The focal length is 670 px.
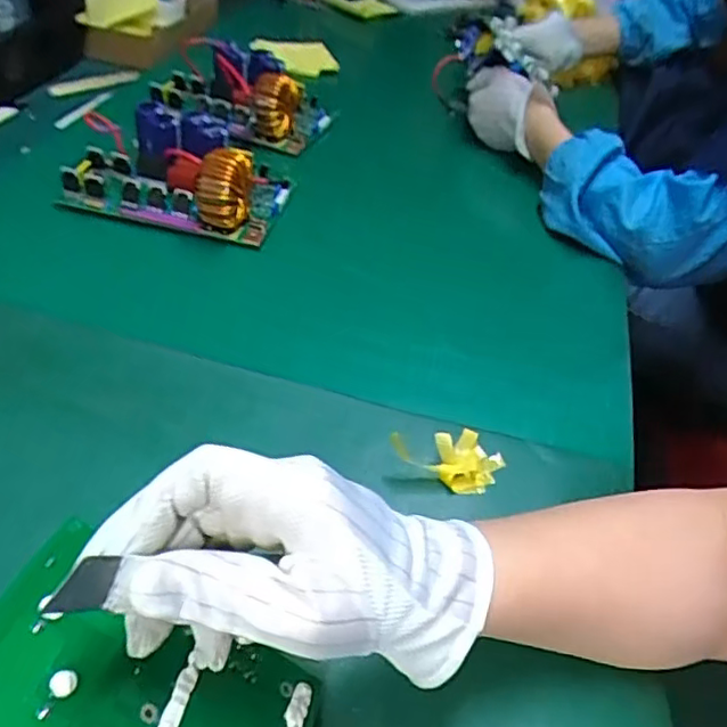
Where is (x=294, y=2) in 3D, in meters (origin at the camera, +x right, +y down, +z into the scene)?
(-0.110, -0.573, 1.071)

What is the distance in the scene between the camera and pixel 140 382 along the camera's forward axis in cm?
44.8

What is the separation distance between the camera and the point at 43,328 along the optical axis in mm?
484

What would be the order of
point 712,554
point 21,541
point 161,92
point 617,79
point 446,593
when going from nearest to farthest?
1. point 446,593
2. point 712,554
3. point 21,541
4. point 161,92
5. point 617,79

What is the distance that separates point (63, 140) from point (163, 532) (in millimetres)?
576

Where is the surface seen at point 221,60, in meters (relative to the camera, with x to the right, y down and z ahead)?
(-0.157, -0.335, 0.747)

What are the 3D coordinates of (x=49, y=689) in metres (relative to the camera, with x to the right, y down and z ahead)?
(-0.110, 0.114, 0.235)

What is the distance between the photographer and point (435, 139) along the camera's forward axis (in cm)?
74.9

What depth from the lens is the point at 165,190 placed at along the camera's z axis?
0.593 meters

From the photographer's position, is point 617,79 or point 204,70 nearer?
point 204,70

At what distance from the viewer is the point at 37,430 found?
0.427 meters

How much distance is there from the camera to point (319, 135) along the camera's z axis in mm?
744

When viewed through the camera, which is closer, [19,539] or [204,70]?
[19,539]

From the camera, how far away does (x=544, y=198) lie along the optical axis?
671mm

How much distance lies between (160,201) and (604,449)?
0.420m

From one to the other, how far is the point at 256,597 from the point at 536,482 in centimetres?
25.1

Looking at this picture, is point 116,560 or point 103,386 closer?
point 116,560

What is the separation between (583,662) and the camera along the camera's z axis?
1.105 feet

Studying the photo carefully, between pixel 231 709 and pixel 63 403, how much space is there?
0.247 metres

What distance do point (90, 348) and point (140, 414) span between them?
72mm

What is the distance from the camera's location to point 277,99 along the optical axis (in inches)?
27.33

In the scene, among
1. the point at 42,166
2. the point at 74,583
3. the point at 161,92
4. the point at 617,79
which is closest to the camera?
the point at 74,583

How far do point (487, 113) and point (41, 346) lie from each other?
583 millimetres
